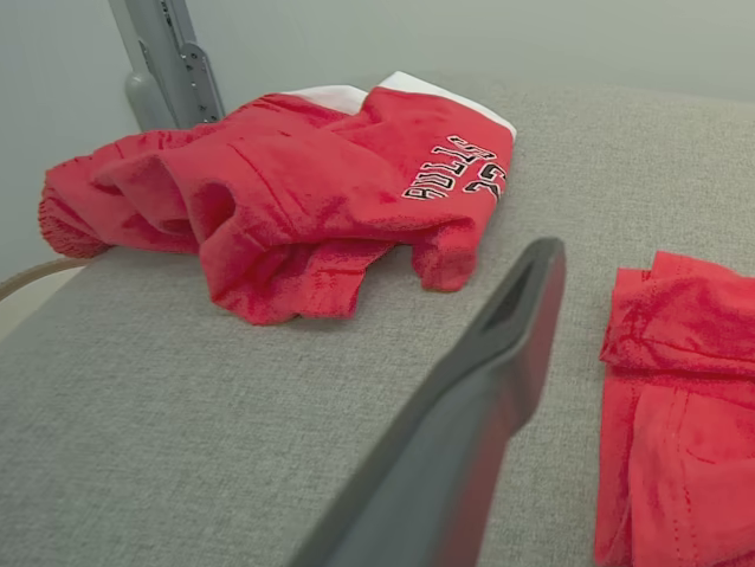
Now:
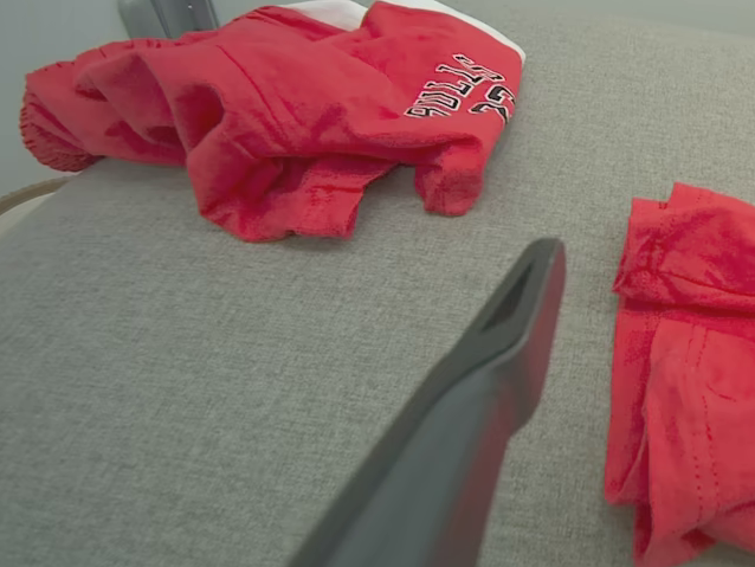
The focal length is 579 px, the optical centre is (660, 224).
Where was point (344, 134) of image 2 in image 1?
[347, 221]
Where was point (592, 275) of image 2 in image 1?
[581, 343]
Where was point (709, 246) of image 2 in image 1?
[689, 313]
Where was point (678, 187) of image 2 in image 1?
[660, 255]
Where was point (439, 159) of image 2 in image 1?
[435, 239]
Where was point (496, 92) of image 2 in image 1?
[488, 171]
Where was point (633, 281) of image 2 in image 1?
[618, 349]
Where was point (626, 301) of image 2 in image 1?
[612, 368]
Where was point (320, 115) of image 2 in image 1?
[324, 205]
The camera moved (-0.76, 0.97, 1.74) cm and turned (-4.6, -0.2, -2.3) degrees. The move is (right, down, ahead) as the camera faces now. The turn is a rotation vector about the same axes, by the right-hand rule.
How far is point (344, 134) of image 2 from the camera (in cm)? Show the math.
Match in image 1: (347, 221)
Lens distortion: small
Corrected for the turn = (347, 221) rotated by (4.6, 0.2, 2.3) degrees = (350, 162)
Shift in y = 162 − 134 = 28 px
Pixels from centre = 162 − 224 = -62 px
Depth = (focal length × move down − pixels from centre × move ahead) / shift = (579 × 0.97 − (-62) × 1.74) / 28 = (561.63 − (-107.88)) / 28 = 669.51 / 28 = 23.9 cm
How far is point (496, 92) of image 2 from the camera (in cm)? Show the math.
Match in image 1: (488, 171)
Lens distortion: small
Corrected for the turn = (488, 171) rotated by (4.6, 0.2, 2.3) degrees = (492, 117)
Shift in y = 117 − 92 = 25 px
Pixels from centre = 117 − 224 = -107 px
Depth = (focal length × move down − pixels from centre × move ahead) / shift = (579 × 0.97 − (-107) × 1.74) / 25 = (561.63 − (-186.18)) / 25 = 747.81 / 25 = 29.9 cm
